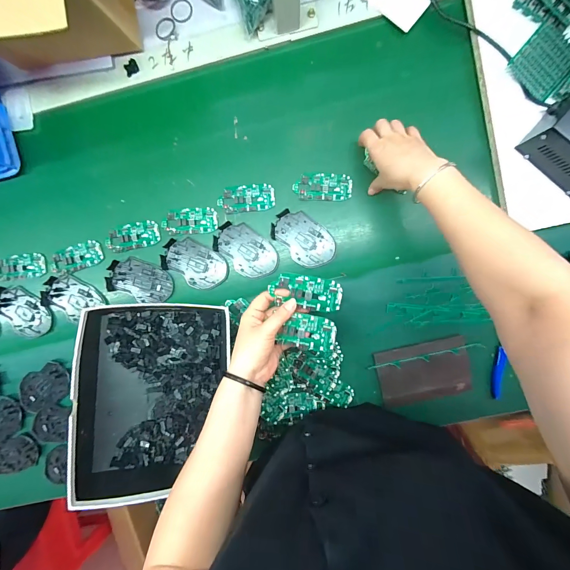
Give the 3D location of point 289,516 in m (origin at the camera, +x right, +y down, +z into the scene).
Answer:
(0.003, 0.174, 0.221)

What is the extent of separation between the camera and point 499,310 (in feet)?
0.974

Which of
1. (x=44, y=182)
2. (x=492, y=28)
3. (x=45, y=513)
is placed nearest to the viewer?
(x=492, y=28)

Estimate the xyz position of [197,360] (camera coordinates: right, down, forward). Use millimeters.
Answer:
(-146, 125, 488)

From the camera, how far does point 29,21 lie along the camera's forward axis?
1.097 ft

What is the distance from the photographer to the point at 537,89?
43.6cm

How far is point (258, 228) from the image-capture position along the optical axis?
0.508 metres

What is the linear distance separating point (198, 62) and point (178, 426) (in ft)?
1.970

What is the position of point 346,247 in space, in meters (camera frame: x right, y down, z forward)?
(0.104, -0.064, 0.502)

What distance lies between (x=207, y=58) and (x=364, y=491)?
0.632m

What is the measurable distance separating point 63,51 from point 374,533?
30.11 inches

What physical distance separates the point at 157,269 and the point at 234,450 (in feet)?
1.092

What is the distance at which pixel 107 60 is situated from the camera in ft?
1.625

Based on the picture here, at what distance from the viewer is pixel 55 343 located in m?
0.543

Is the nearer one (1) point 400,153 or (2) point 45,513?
(1) point 400,153

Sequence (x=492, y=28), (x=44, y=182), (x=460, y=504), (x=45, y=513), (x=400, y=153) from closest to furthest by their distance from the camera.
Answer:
(x=460, y=504) < (x=400, y=153) < (x=492, y=28) < (x=44, y=182) < (x=45, y=513)

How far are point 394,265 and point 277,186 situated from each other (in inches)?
9.47

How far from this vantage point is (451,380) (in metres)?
0.492

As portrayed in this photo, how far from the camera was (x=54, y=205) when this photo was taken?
0.558 m

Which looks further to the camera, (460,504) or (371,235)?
(371,235)

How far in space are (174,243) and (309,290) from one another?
0.271 m

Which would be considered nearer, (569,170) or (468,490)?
(468,490)

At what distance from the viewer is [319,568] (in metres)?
0.183
